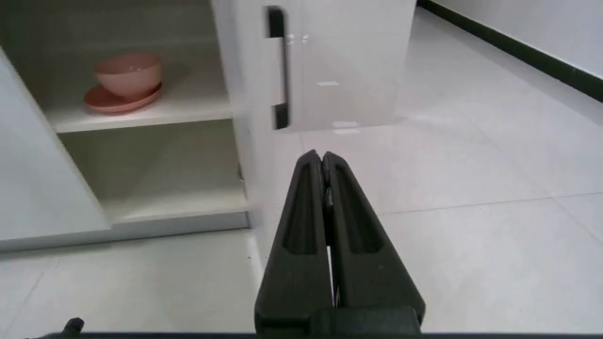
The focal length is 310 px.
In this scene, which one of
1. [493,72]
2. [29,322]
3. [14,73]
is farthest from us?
[493,72]

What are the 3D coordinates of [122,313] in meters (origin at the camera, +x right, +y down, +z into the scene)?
(-0.426, 0.332, 0.734)

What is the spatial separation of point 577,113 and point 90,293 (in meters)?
1.857

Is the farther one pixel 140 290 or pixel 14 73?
pixel 140 290

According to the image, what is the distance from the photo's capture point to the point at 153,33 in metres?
0.928

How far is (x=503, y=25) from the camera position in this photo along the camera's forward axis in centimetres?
189.7

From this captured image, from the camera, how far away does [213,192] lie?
853mm

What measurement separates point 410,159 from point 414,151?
54mm

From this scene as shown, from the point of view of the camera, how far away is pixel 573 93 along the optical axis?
1.427 meters

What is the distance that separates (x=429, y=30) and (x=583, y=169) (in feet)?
4.520

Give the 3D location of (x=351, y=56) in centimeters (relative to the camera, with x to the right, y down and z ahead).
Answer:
(19.2, -44.7, 118.3)

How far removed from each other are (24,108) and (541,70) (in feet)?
7.145

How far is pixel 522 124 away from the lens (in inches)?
49.69

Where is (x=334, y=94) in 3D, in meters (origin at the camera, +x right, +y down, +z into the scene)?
(0.132, -0.318, 1.263)

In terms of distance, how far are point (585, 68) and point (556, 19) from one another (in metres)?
0.304

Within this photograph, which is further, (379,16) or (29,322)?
(379,16)

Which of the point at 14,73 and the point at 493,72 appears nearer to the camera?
the point at 14,73

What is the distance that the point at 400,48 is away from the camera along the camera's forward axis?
1.182 m

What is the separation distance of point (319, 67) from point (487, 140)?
2.309 ft

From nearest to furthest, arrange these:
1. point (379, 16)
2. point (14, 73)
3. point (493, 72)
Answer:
point (14, 73)
point (379, 16)
point (493, 72)

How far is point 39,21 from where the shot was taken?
2.745ft

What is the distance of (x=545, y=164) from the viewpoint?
109.4cm

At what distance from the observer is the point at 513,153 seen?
44.66 inches
